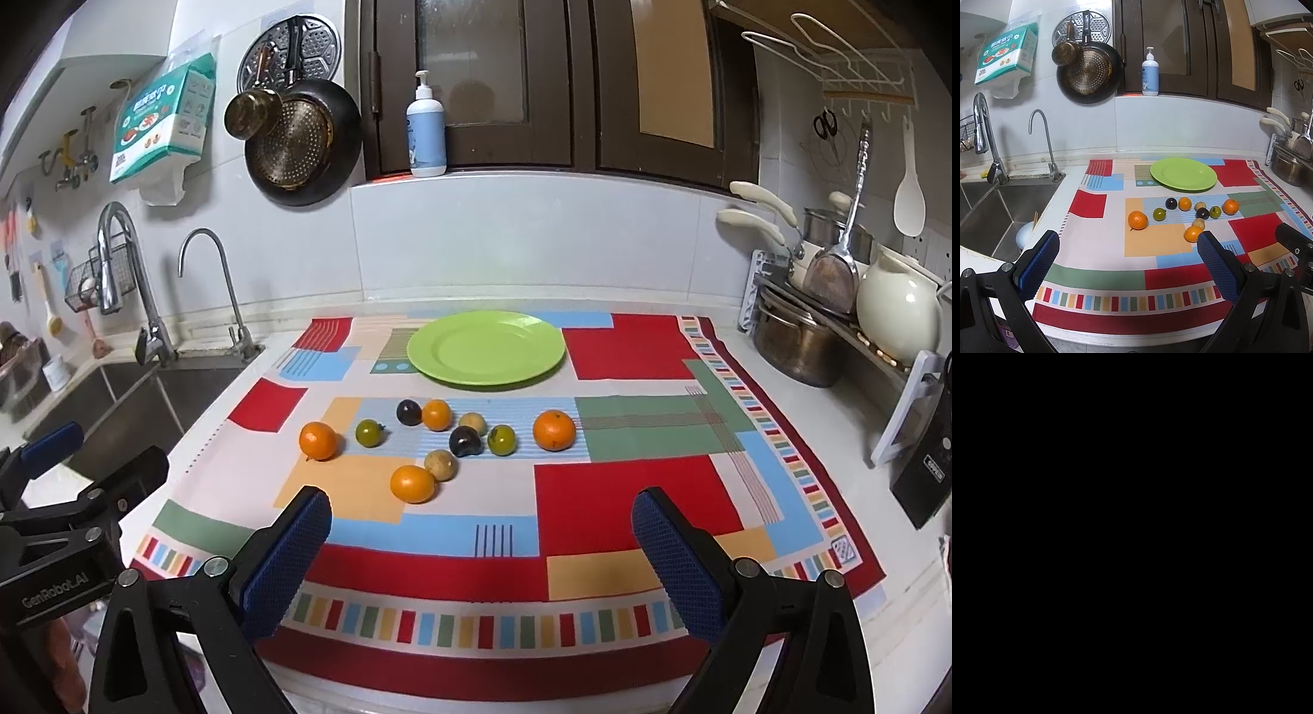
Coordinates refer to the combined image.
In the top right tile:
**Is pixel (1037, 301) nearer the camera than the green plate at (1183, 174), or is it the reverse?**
Pixel (1037, 301).

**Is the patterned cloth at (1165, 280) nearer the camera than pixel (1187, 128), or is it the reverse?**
The patterned cloth at (1165, 280).

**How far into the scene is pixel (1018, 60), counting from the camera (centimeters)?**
Approximately 31.8 cm.

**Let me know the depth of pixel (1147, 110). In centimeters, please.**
Approximately 54.8 cm.

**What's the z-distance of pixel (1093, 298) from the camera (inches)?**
Approximately 7.6 in.

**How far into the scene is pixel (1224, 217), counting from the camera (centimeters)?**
Approximately 35.4 cm.

